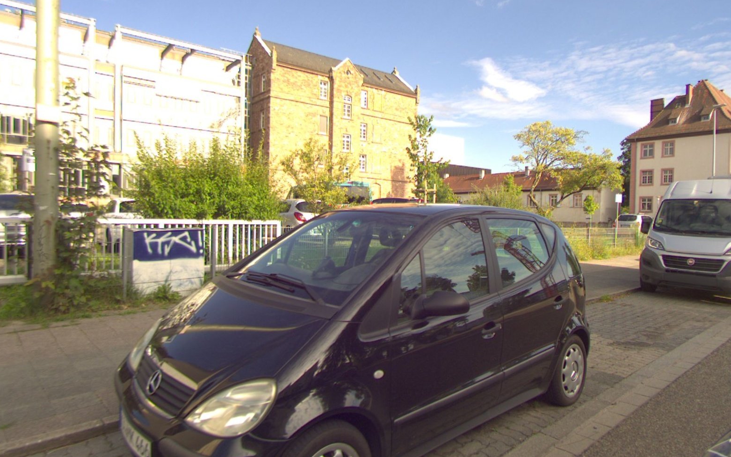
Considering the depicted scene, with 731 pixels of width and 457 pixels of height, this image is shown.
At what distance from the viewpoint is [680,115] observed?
58.1 m

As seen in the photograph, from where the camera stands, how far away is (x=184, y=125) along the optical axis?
144 feet

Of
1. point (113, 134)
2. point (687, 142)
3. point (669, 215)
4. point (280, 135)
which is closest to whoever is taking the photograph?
point (669, 215)

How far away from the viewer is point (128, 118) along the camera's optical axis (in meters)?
40.9

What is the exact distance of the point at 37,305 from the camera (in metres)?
5.78

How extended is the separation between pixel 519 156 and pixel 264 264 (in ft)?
53.9

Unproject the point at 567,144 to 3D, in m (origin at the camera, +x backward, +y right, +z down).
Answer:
(-17.61, 7.54, -3.03)

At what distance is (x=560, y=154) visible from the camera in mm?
17927

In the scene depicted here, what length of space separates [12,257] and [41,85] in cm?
214

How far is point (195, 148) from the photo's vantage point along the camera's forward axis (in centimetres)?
1002

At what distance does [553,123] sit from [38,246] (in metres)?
18.4

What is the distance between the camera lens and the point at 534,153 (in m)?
18.8

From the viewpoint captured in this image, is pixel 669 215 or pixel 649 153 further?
pixel 649 153

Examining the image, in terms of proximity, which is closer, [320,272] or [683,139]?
[320,272]

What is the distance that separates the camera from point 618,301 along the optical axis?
8826 millimetres

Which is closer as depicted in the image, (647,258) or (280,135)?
(647,258)

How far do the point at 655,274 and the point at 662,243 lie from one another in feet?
2.37

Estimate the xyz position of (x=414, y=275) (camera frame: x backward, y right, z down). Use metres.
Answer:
(-4.36, 0.45, 0.42)

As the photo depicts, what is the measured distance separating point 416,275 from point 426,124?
10.9 m

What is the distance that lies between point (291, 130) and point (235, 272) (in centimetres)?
5029

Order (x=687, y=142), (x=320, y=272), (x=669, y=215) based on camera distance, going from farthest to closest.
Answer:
1. (x=687, y=142)
2. (x=669, y=215)
3. (x=320, y=272)

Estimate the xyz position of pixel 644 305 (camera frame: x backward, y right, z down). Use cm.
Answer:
(-847, 496, 131)

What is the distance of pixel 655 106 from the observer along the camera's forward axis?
62.4 m
